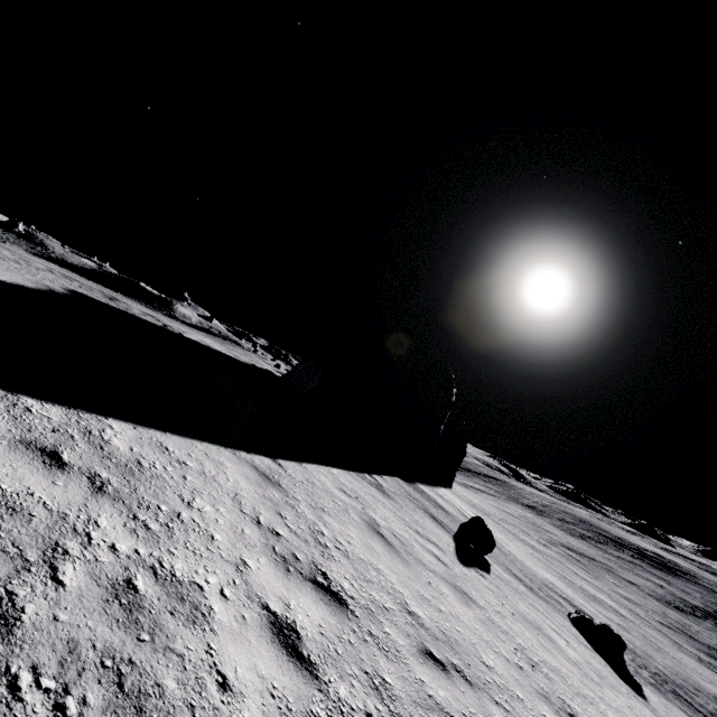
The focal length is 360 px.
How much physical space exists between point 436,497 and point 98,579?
1773cm

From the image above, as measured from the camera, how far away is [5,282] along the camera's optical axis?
645 cm

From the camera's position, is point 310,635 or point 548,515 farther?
point 548,515

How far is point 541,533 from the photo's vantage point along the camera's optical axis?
37.5 m

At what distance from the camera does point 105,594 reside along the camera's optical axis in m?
2.08

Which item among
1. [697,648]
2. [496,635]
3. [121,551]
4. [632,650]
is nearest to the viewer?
[121,551]

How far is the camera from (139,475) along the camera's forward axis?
338 cm

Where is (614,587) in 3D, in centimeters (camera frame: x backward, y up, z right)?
(-2881, -1841, 2057)

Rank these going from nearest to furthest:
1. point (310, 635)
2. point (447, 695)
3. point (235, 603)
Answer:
point (235, 603) → point (310, 635) → point (447, 695)

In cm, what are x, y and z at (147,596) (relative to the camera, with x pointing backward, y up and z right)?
(-225, -150, -133)

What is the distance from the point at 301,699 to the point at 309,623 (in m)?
0.76

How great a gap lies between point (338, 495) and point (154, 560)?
16.4 ft

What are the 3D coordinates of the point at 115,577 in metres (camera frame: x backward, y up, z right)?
(-2.23, -1.36, -1.51)

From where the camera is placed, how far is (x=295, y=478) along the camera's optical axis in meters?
6.45

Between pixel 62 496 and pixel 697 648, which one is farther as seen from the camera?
pixel 697 648

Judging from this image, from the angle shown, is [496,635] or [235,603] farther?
[496,635]

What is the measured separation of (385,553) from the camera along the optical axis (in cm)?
589

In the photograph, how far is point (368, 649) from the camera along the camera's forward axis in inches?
129

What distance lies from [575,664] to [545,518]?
5406cm

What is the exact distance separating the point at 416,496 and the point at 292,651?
1167 cm

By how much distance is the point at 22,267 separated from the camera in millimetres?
9398

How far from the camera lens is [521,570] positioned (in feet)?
50.3

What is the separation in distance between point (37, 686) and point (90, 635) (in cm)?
32
